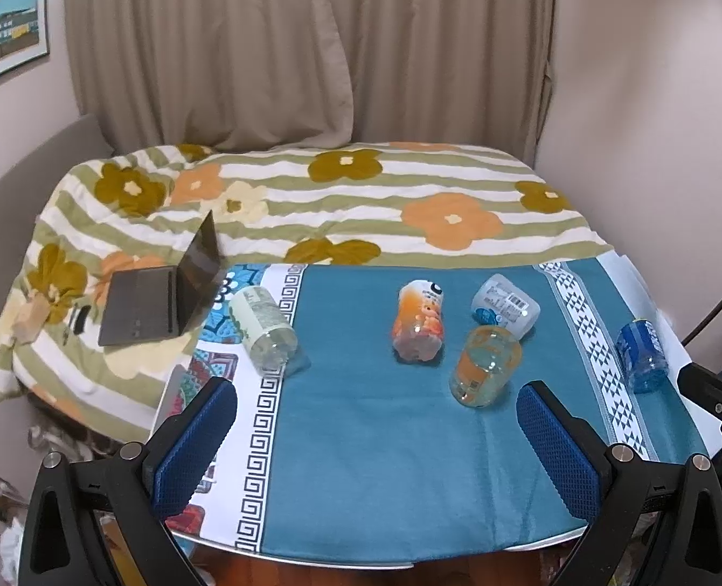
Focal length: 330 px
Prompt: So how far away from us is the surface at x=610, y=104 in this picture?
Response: Around 31.2 in.

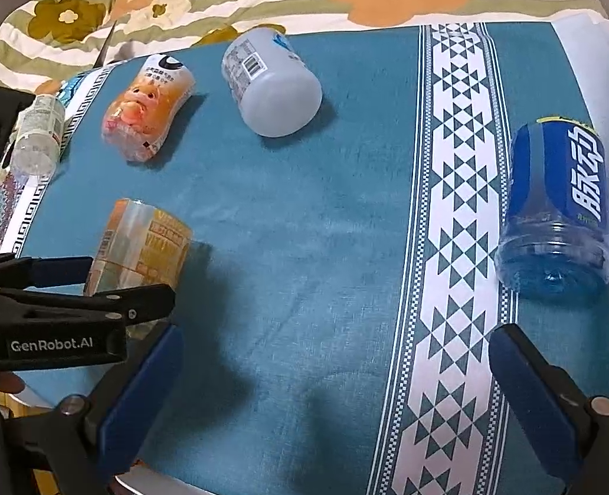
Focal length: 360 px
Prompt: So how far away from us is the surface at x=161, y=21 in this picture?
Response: Around 31.7 in.

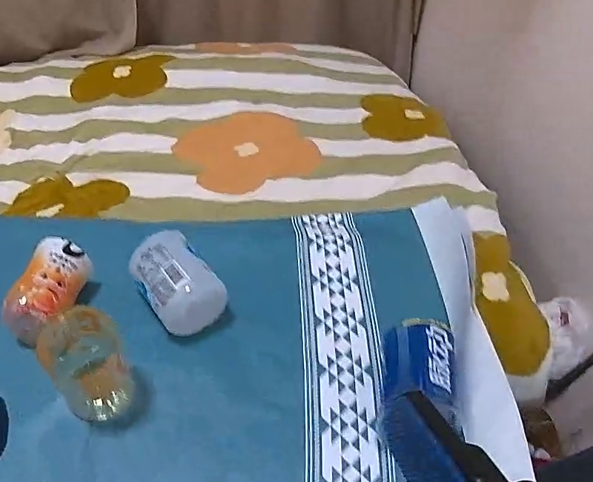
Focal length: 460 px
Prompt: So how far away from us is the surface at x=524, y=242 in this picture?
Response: Around 38.0 in.

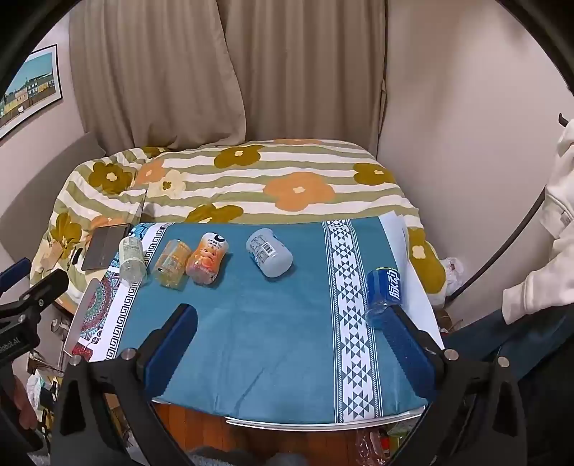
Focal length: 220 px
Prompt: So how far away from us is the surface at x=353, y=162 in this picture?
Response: Around 42.7 in.

